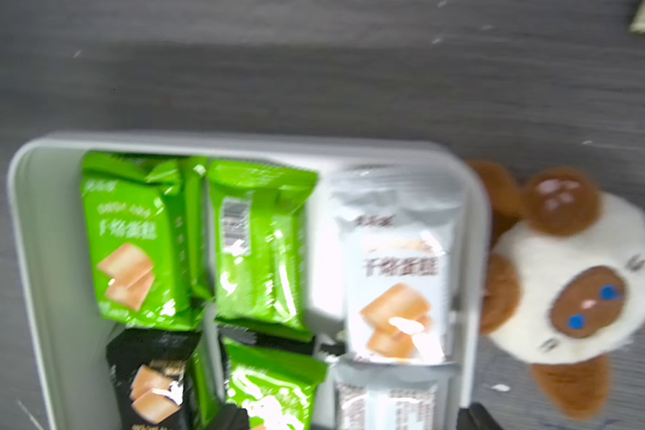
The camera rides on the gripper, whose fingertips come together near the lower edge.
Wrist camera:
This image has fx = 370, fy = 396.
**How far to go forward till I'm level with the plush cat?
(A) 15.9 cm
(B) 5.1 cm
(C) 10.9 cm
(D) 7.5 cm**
B

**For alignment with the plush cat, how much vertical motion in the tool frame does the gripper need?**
up by 0.5 cm

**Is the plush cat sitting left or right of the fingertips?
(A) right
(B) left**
A

